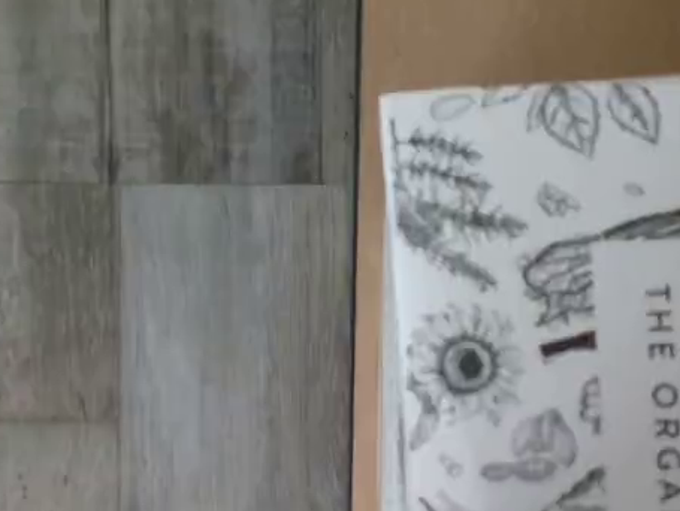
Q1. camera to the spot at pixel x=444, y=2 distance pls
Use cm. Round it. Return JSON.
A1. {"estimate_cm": 29}

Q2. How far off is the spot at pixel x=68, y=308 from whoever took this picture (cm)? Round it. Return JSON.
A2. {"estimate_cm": 37}

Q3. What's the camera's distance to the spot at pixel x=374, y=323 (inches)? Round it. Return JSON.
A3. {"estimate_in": 11}

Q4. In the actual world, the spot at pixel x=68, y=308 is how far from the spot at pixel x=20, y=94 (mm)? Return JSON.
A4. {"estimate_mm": 89}

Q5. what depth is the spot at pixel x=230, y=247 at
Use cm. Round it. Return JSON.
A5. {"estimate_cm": 37}

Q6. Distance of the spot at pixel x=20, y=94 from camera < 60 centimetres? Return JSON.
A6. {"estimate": true}

